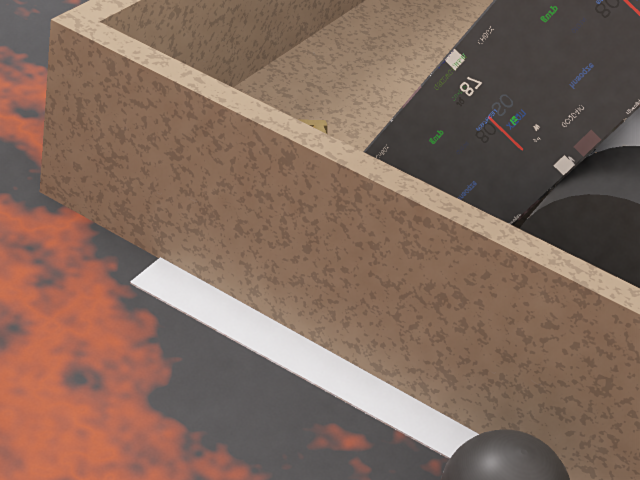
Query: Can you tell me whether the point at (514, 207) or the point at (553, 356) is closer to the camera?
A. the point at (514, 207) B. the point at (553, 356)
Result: B
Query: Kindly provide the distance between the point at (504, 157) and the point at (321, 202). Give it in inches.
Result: 3 inches
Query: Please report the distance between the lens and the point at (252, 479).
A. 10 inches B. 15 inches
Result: B
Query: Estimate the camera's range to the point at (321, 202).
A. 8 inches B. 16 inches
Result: B
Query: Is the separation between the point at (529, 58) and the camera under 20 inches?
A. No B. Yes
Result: B
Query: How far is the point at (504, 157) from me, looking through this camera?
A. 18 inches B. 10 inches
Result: A
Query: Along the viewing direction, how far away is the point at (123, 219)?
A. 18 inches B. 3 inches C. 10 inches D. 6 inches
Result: A
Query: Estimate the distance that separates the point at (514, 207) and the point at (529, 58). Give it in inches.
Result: 2 inches
